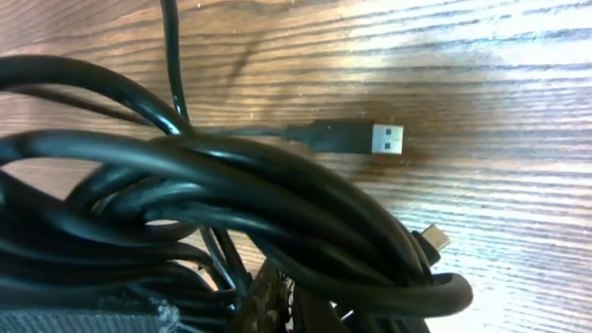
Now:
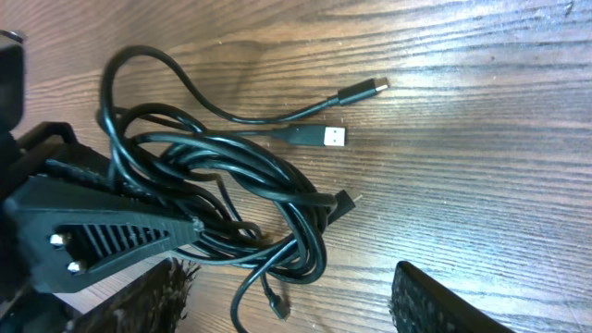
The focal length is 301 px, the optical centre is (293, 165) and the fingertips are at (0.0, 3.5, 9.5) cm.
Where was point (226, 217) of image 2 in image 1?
[222, 284]
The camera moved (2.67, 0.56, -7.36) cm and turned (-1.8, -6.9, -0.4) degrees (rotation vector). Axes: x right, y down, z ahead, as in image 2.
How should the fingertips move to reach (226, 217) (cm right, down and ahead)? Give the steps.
Same point in image 1: (222, 284)
Lens distortion: small
Without the rotation = (222, 284) rotated by (1.8, 6.9, 0.4) degrees = (259, 271)
Shift in y = 271 − 217 = 54 px
Pixels from centre = 271 − 165 = 106 px
Depth = (focal length × move down − pixels from centre × move ahead) ÷ shift = (301 × 0.56 − 106 × (-7.36)) ÷ 54 = (168.56 − (-780.16)) ÷ 54 = 948.72 ÷ 54 = 17.6 cm
Right of the camera = (x − centre x) × depth ÷ focal length = (226 − 293) × 17.6 ÷ 301 = -3.9 cm
Down from the camera = (y − centre y) × depth ÷ focal length = (217 − 165) × 17.6 ÷ 301 = 3.0 cm
From the fingertips = (right, down, depth) − fingertips = (-3.9, 3.0, 17.6) − (0.0, 3.5, 9.5) = (-3.9, -0.5, 8.1) cm
Would the fingertips close on that exact spot? no
